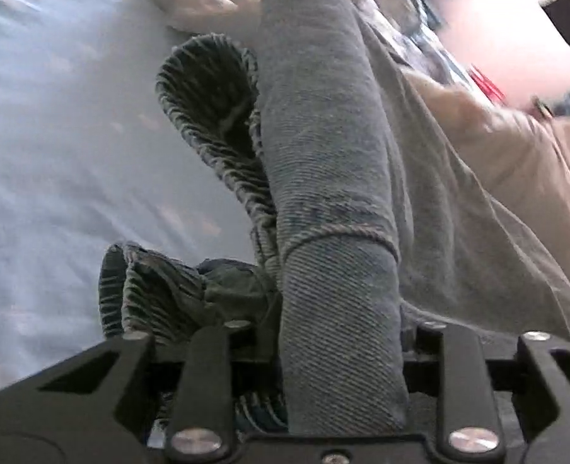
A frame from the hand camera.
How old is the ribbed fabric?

The photo can't show how old the fabric is.

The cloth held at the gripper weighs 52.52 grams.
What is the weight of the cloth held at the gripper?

52.52 grams

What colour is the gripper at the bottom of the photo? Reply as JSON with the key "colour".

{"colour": "black"}

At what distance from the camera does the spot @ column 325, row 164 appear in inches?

4.3 inches

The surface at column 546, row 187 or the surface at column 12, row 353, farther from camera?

the surface at column 546, row 187

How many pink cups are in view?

None

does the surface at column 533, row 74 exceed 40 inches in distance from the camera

yes

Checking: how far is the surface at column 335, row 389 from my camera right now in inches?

3.6 inches

